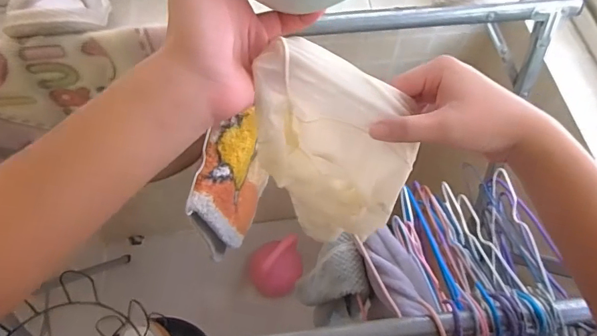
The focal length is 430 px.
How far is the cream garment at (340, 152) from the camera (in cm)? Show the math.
Edges: (322, 46), (322, 241)
Actual span ≈ 19.4 cm
Span in pixels = 241 − 46 = 195 px
Distance from the camera = focal length × actual span / span in pixels = 430 × 19.4 / 195 = 42.8 cm
